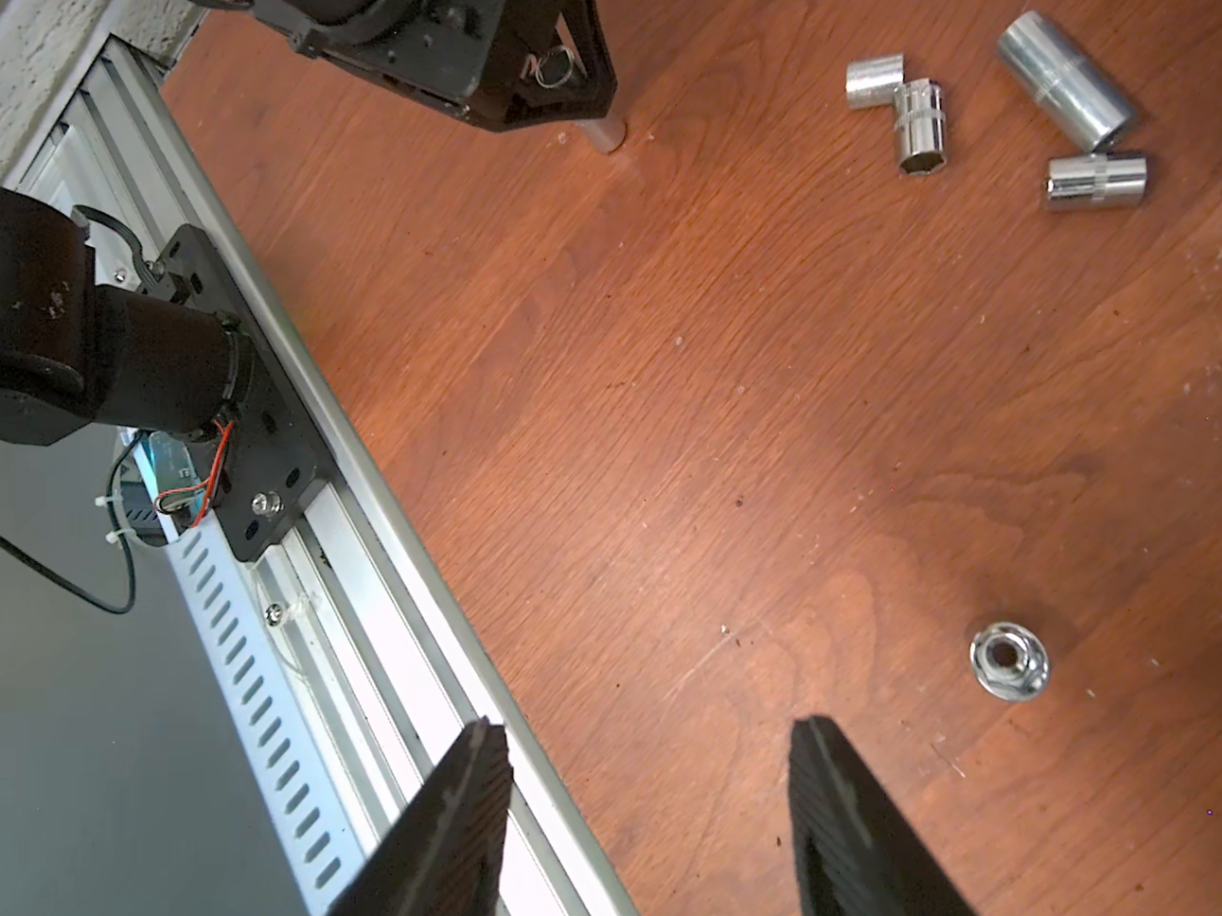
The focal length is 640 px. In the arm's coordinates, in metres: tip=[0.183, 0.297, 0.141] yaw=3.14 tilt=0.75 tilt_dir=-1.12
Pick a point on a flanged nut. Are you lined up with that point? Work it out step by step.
Flanged nut: at (1011, 660)
Spot straight below the gripper: (809, 637)
Error right in the picture: about 0.059 m
Error up in the picture: about -0.001 m
Picture right, in the arm's axes = (cos(yaw), sin(yaw)) = (cos(3.14), sin(3.14)) = (-1.000, 0.002)
Picture up, in the arm's axes = (-sin(yaw), cos(yaw)) = (-0.002, -1.000)
Move = error right * picture right + error up * picture up = 0.059 * (-1.000, 0.002) + (-0.001) * (-0.002, -1.000) = (-0.059, 0.001) m
Goal = tip + move = (0.183, 0.297) + (-0.059, 0.001) = (0.124, 0.298) m
Length of the move = sqrt((-0.059)^2 + 0.001^2) = 0.059 m
Lined up (within 0.02 m)? 0.059 >= 0.02, so no
